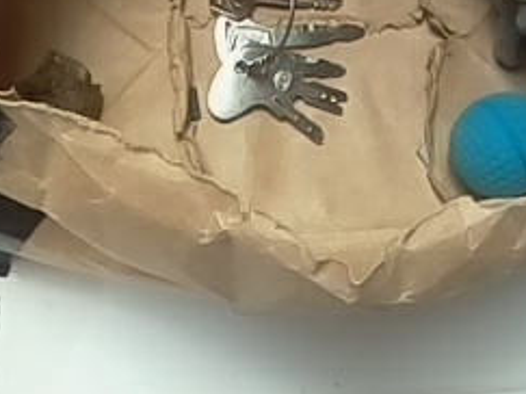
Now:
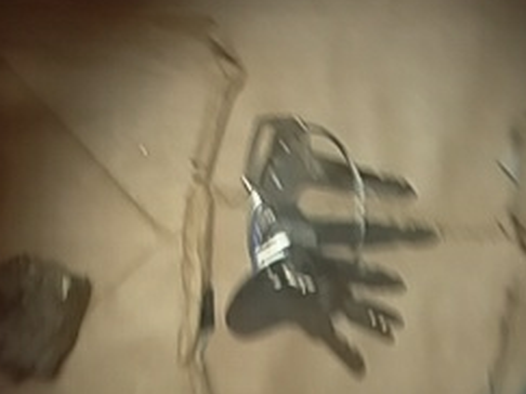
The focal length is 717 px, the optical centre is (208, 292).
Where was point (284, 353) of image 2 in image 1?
[258, 131]
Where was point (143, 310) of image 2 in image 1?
[144, 110]
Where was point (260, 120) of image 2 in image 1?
out of view
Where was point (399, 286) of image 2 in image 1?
[340, 71]
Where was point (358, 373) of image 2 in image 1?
[318, 140]
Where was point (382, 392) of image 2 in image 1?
[339, 153]
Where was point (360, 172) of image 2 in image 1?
out of view
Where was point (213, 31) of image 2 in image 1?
out of view
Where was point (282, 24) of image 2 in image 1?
out of view
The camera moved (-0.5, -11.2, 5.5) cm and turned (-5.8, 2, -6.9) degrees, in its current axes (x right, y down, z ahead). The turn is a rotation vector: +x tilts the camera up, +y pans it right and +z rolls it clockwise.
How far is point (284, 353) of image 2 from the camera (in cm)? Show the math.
Match in image 1: (258, 131)
Lens distortion: small
With the camera's turn undone = (258, 131) rotated by (5.8, -2, 6.9) degrees = (258, 59)
Parallax in y = 59 - 353 = -294 px
Pixels from centre = 59 - 292 = -233 px
Depth = (focal length · move down - pixels from centre · move ahead) / parallax = (717 · (-11.2) - (-233) · 5.5) / (-294) = (-8030.4 - (-1281.5)) / (-294) = -6748.9 / (-294) = 23.0 cm
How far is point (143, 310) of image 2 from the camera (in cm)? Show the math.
Match in image 1: (144, 110)
Lens distortion: small
With the camera's turn undone = (144, 110) rotated by (5.8, -2, 6.9) degrees = (144, 22)
Parallax in y = 22 - 310 = -288 px
Pixels from centre = 22 - 292 = -270 px
Depth = (focal length · move down - pixels from centre · move ahead) / parallax = (717 · (-11.2) - (-270) · 5.5) / (-288) = (-8030.4 - (-1485)) / (-288) = -6545.4 / (-288) = 22.7 cm
